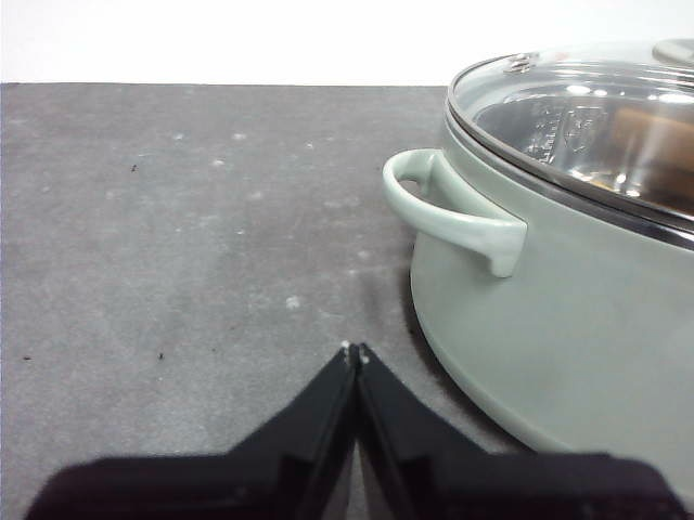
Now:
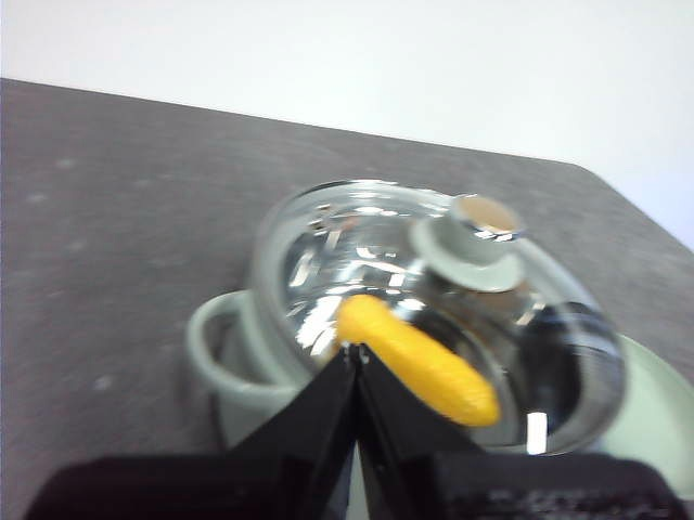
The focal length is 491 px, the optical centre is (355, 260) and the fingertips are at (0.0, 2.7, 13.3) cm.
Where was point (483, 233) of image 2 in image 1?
out of view
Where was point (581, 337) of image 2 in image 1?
out of view
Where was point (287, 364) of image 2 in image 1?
[511, 197]
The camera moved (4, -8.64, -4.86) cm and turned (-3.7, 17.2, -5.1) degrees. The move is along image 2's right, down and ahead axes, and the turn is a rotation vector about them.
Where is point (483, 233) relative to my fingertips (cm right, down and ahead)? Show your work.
In image 1: out of view, so can't triangulate
Estimated depth ≈ 27.0 cm
Right of the camera = (x - centre x) · depth / focal length = (483 - 355) · 27.0 / 491 = 7.0 cm
Down from the camera = (y - centre y) · depth / focal length = (233 - 260) · 27.0 / 491 = -1.5 cm
From the fingertips = (right, down, depth) - fingertips = (7.0, -1.5, 27.0) - (0.0, 2.7, 13.3) = (7.0, -4.2, 13.7) cm
Would closing now pinch that exact spot? no
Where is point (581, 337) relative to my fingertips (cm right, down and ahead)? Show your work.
In image 1: out of view, so can't triangulate
Estimated depth ≈ 33.7 cm
Right of the camera = (x - centre x) · depth / focal length = (581 - 355) · 33.7 / 491 = 15.5 cm
Down from the camera = (y - centre y) · depth / focal length = (337 - 260) · 33.7 / 491 = 5.3 cm
From the fingertips = (right, down, depth) - fingertips = (15.5, 5.3, 33.7) - (0.0, 2.7, 13.3) = (15.5, 2.6, 20.4) cm
Would closing now pinch that exact spot? no
